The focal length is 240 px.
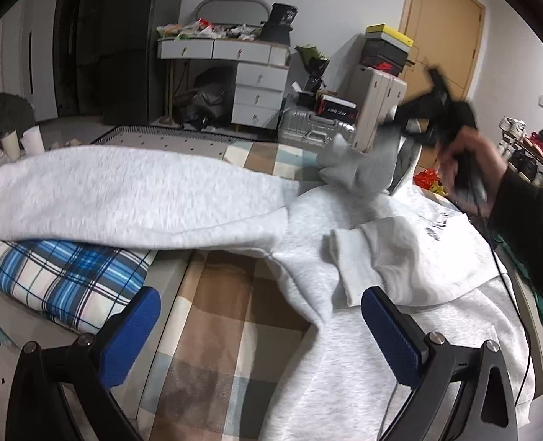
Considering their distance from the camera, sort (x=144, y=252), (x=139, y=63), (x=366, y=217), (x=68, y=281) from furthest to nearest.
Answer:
1. (x=139, y=63)
2. (x=366, y=217)
3. (x=144, y=252)
4. (x=68, y=281)

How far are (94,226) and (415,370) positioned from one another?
0.712 feet

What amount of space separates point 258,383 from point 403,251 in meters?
0.233

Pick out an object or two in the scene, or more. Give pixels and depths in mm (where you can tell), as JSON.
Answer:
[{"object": "silver suitcase", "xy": [310, 129], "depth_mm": 1298}, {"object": "dark cabinet", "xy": [123, 41], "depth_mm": 1068}, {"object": "checked bedcover", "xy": [222, 325], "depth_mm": 214}, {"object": "blue plaid pillow", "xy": [65, 271], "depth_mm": 131}, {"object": "light grey hoodie", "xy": [394, 252], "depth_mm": 273}, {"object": "shoe rack", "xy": [532, 152]}]

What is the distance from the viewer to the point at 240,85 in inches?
53.76

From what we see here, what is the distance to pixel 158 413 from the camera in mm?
130

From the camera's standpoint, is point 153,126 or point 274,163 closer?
point 274,163

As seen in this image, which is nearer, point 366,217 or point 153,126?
point 366,217

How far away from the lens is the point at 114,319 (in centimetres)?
7.1

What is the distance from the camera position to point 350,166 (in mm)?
354

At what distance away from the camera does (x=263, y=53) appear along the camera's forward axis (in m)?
1.217

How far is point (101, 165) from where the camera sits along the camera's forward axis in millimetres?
211

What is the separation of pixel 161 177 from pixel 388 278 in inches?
11.32

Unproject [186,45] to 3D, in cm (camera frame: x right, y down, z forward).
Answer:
(-53.5, -115.0, 114.9)

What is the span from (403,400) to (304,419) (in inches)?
4.55

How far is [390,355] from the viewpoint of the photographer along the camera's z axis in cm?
7.0

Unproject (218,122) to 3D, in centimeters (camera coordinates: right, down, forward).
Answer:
(-39.4, -73.7, 162.9)

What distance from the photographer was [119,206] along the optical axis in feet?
0.584
